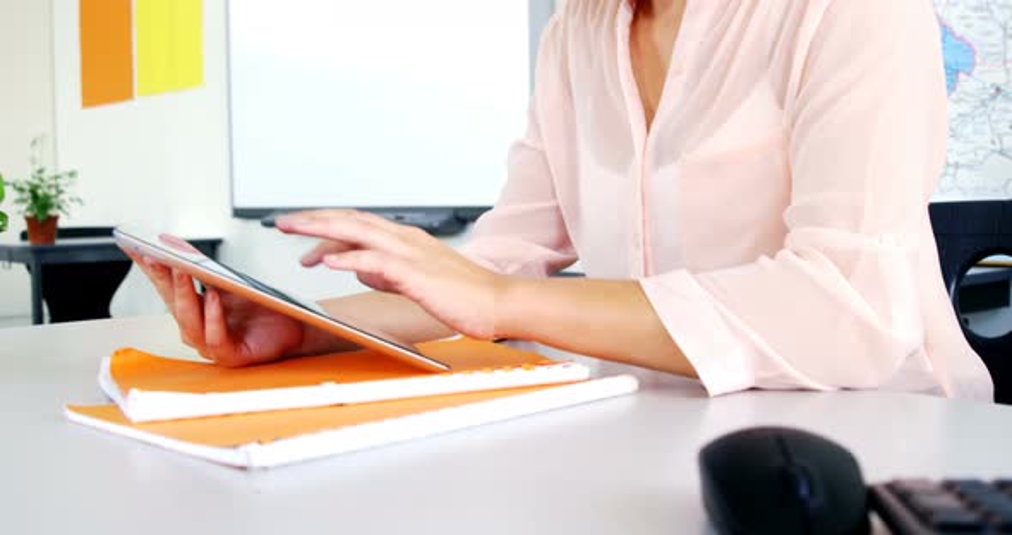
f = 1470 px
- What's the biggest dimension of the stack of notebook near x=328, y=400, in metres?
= 0.324
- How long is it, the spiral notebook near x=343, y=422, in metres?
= 0.306
